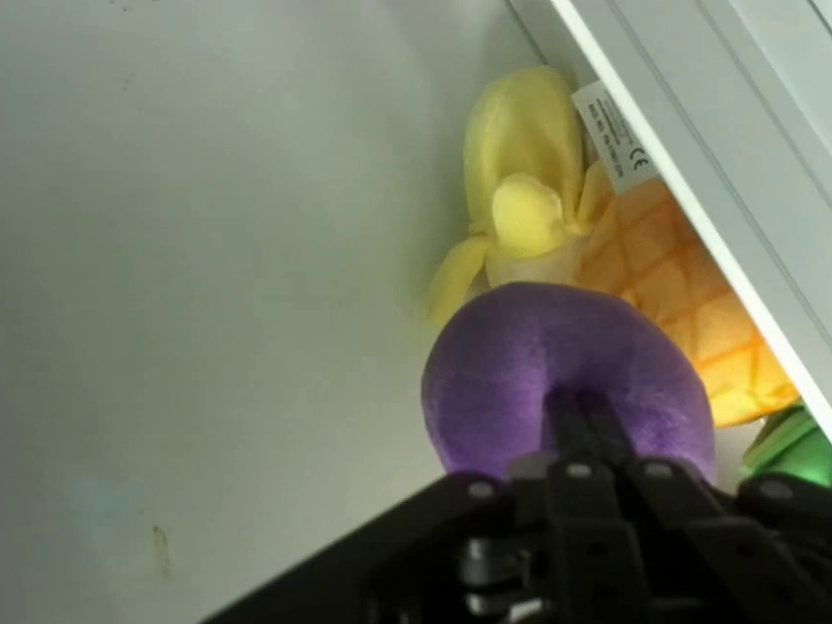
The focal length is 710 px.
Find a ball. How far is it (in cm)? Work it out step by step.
Location: (487, 377)
Edge pixels: (421, 379), (701, 382)
Size in the image = sqrt((701 - 421)^2 + (382 - 379)^2) = 280 px
Actual size ≈ 6.9 cm
Distance from the camera = focal length * actual size / size in the image = 710 * 6.9 / 280 = 17.5 cm
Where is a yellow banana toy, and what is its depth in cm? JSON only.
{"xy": [523, 145], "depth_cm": 31.2}
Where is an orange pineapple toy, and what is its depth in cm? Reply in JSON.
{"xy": [681, 281], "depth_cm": 24.5}
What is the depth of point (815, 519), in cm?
11.2
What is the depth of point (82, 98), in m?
0.306
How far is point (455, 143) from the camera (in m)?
0.390
